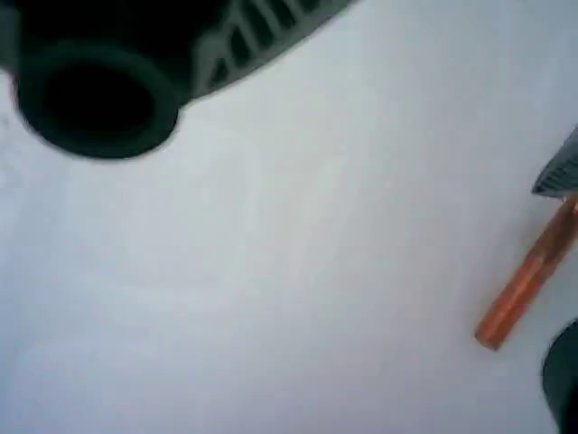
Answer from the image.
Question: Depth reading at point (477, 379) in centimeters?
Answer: 27.3 centimetres

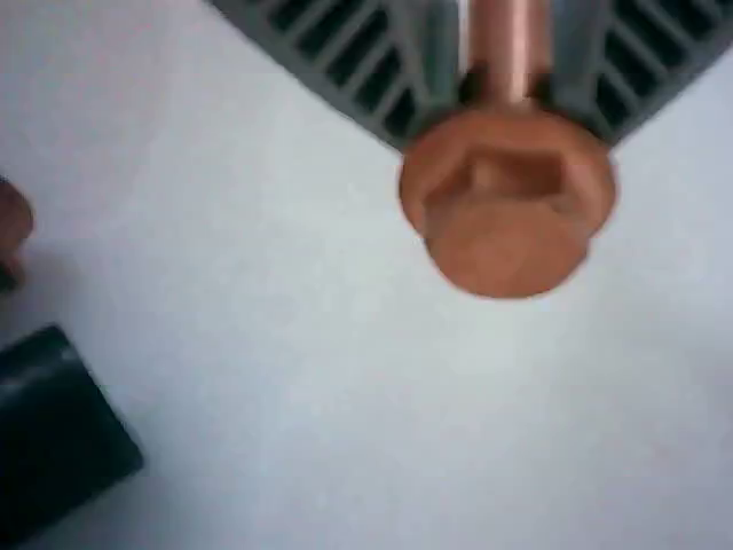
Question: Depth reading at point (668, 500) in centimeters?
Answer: 20.9 centimetres

